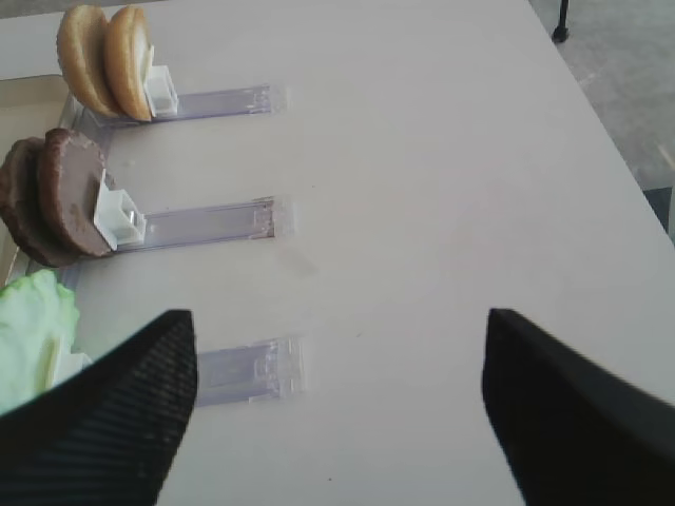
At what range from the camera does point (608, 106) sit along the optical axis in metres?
1.641

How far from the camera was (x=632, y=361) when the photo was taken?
0.312 metres

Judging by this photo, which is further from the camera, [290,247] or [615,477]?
[290,247]

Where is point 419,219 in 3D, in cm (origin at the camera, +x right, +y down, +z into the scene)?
(5.8, -1.3, 37.9)

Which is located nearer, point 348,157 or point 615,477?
point 615,477

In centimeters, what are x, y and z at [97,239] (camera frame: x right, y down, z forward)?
(-15.4, 0.2, 32.9)

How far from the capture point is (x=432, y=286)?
34.4cm

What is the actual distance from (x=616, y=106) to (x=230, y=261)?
1.652 meters

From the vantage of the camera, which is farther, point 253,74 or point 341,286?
point 253,74

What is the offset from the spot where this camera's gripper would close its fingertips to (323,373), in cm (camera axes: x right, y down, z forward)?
(-1.0, 5.7, 18.6)

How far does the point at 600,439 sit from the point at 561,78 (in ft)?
1.531

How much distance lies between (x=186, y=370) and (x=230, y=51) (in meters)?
0.466

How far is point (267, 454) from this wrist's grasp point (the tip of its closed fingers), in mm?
190

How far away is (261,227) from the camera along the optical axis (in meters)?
0.376

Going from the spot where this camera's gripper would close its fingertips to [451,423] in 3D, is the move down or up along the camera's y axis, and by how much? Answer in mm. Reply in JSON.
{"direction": "down", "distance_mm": 80}

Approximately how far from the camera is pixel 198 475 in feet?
0.910

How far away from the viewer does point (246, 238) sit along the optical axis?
370mm

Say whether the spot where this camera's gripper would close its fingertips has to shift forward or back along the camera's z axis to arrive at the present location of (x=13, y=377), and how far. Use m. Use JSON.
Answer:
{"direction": "forward", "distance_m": 0.119}

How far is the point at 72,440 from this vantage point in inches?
2.67

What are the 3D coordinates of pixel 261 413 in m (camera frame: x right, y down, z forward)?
(-0.045, 0.101, 0.295)

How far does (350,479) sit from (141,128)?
33.1 centimetres

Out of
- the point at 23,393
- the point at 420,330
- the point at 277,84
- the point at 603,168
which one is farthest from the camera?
the point at 277,84

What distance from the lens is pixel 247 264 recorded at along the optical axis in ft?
1.171

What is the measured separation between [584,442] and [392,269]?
27.5 centimetres

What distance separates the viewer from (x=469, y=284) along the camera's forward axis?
0.344 meters

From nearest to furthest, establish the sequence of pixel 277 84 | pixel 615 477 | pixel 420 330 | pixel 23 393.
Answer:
pixel 615 477 < pixel 23 393 < pixel 420 330 < pixel 277 84
